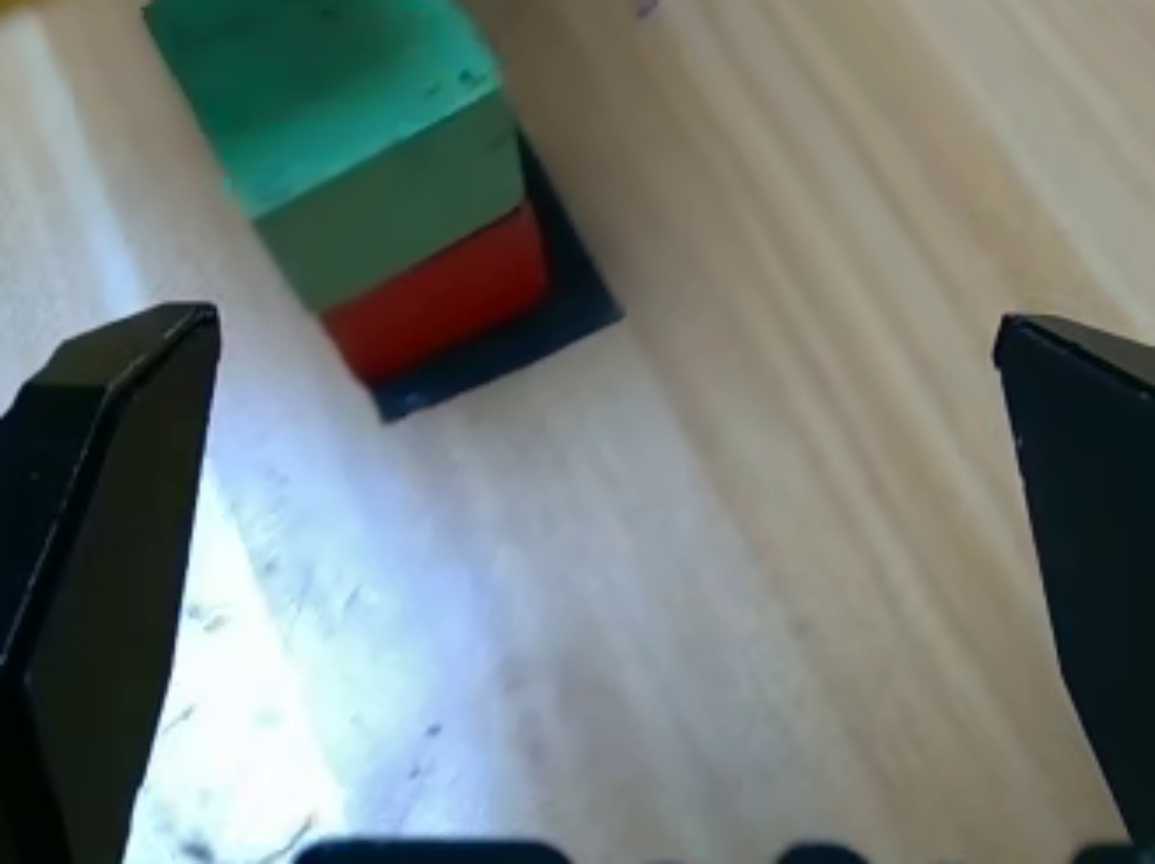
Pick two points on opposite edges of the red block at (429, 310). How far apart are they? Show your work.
True size ≈ 3.9 cm
Edge pixels: (345, 357), (541, 248)
Size in pixels = √((541 − 345)² + (357 − 248)²) = 224 px
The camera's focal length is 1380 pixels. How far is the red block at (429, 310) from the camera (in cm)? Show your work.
Distance from the camera = focal length × true size / size in pixels = 1380 × 3.9 / 224 = 24.0 cm
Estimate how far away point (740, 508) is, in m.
0.240
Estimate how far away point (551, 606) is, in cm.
23.8
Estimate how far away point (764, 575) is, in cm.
23.5
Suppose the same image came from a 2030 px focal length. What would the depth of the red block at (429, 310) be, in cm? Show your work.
Distance from the camera = focal length × true size / size in pixels = 2030 × 3.9 / 224 = 35.3 cm
